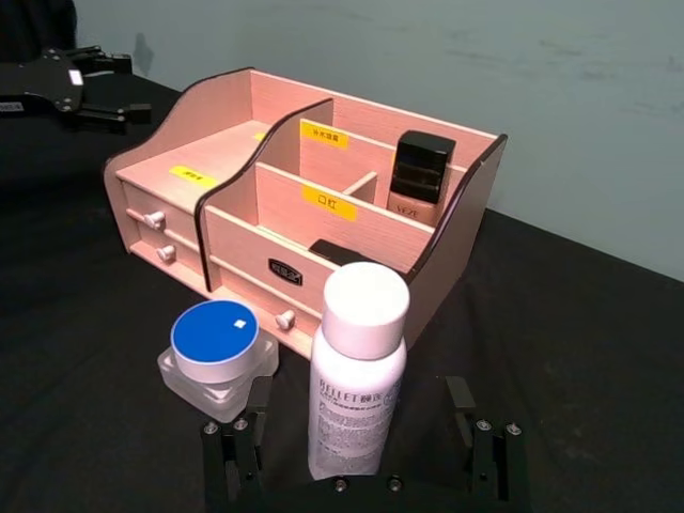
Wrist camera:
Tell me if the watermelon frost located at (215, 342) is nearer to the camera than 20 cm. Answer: No.
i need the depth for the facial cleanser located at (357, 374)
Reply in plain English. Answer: It's roughly 17.6 cm from the lens.
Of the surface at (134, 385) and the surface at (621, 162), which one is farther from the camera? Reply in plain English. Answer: That would be the surface at (621, 162).
